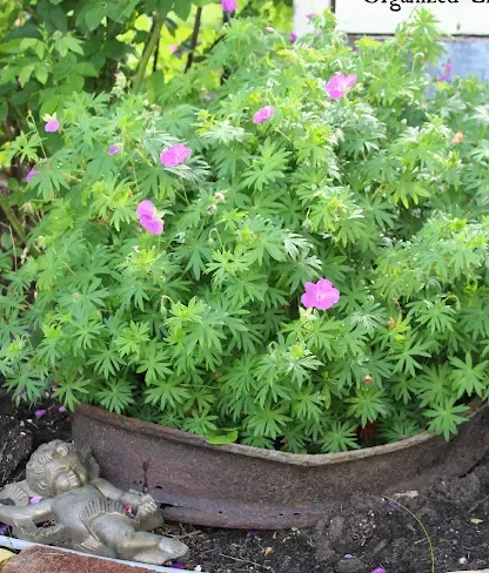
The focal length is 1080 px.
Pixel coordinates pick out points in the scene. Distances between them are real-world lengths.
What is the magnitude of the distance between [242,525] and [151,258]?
2.15ft

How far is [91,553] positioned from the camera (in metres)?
2.27

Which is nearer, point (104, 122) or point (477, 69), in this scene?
point (104, 122)

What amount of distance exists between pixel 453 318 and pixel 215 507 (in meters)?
0.68

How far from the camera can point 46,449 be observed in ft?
8.14

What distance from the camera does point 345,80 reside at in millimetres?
2467

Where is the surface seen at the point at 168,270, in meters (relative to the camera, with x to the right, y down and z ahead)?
(-0.16, -0.03, 2.23)

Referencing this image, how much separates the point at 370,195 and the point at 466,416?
0.56 metres

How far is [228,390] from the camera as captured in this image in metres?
2.34

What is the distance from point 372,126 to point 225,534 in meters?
0.99

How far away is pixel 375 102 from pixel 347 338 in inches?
27.0

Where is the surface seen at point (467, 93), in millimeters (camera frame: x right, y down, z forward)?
(600, -521, 2895)

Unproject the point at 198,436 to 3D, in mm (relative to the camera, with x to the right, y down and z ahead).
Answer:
(-102, 328, 2370)

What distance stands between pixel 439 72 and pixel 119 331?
1615 mm

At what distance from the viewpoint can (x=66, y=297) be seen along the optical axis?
235 cm

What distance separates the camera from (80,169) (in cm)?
251

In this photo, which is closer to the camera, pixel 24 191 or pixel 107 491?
pixel 107 491

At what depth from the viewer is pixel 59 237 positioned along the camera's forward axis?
8.18 feet

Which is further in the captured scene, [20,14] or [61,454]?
[20,14]

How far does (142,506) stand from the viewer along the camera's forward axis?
2358 mm

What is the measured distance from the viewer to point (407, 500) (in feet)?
7.95
